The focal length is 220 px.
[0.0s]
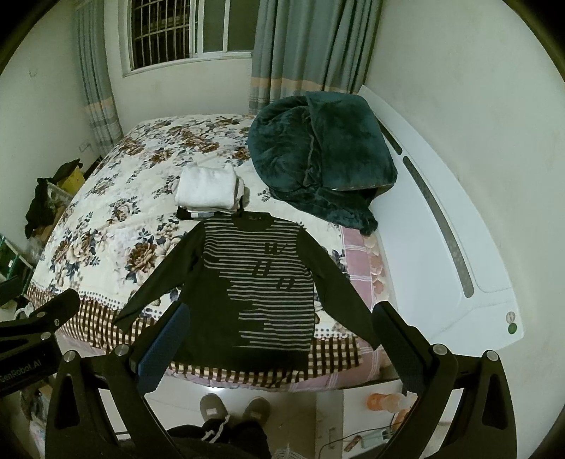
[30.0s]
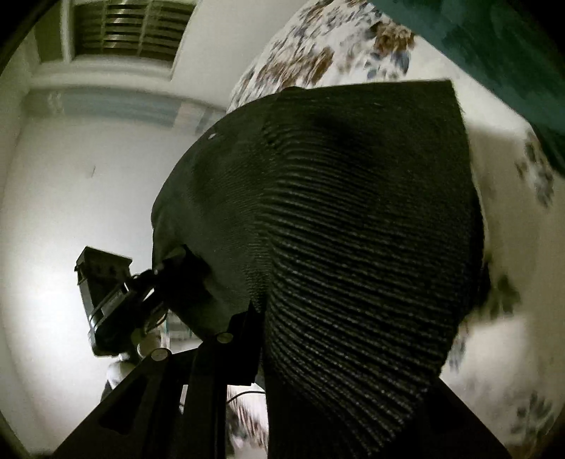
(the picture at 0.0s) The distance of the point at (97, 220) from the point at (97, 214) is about 4.1 cm.
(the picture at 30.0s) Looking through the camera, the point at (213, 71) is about 113.8 cm away.
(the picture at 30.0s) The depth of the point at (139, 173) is 157.7 cm.
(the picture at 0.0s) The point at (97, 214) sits 77.4 cm from the camera.
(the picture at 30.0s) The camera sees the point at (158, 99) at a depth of 128.0 cm.
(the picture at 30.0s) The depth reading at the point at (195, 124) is 163.3 cm.
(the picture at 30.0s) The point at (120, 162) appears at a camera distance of 146.1 cm.
